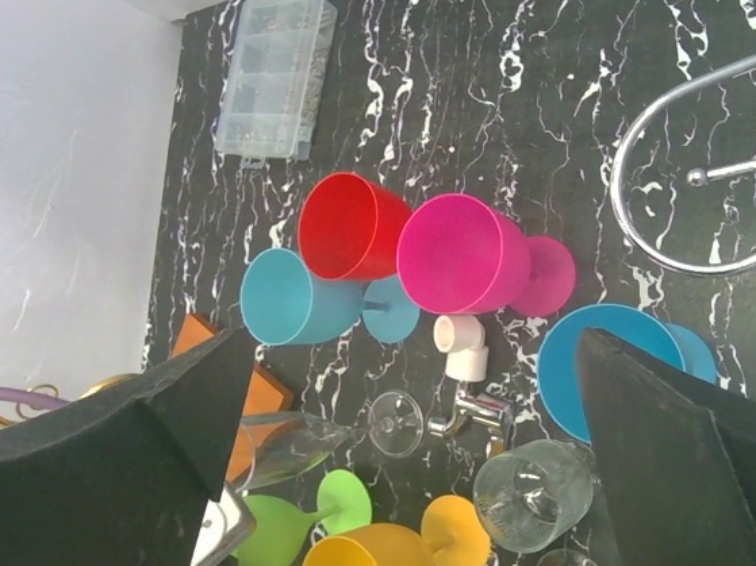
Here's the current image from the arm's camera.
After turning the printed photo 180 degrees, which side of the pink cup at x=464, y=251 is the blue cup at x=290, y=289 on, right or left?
Right
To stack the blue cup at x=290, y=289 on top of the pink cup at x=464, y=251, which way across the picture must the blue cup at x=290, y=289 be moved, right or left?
Right
